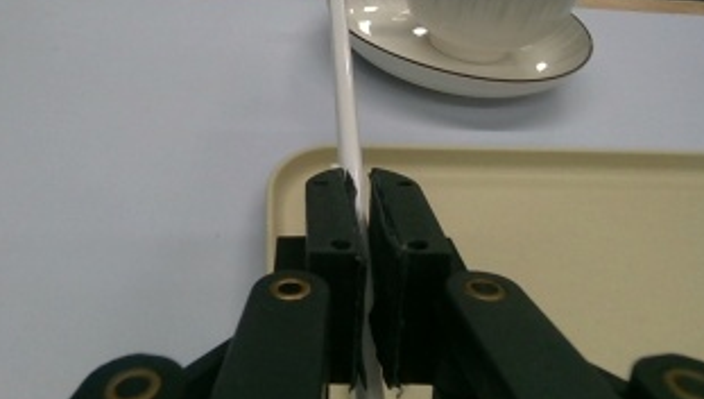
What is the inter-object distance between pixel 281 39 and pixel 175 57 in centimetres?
7.8

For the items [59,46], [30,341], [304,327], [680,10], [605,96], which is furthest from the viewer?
[680,10]

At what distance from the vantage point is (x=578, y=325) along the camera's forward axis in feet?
0.668

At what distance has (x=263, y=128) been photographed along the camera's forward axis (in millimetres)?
271

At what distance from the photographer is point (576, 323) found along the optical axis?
20.4 centimetres

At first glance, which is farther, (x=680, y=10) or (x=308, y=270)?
(x=680, y=10)

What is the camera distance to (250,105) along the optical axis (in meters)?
0.284

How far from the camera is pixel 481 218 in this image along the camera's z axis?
0.238 metres

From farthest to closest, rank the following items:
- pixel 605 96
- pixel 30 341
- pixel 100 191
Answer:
1. pixel 605 96
2. pixel 100 191
3. pixel 30 341

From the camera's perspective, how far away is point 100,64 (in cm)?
29.4

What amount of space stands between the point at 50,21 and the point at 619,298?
1.246 ft

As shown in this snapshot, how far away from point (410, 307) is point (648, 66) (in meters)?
0.397

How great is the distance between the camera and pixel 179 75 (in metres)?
0.297

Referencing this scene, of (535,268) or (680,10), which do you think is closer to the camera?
(535,268)

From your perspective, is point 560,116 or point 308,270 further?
point 560,116

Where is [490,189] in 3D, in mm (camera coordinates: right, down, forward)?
(69, -5, 254)

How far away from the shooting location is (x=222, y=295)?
0.190 metres

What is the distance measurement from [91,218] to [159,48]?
0.157 metres

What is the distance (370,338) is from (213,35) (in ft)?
1.003

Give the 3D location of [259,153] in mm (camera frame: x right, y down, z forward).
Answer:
(-49, -24, 254)

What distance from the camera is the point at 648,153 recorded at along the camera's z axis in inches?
10.89

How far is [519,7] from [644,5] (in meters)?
0.346

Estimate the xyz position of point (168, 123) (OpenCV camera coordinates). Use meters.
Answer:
(-0.101, -0.042, 0.262)
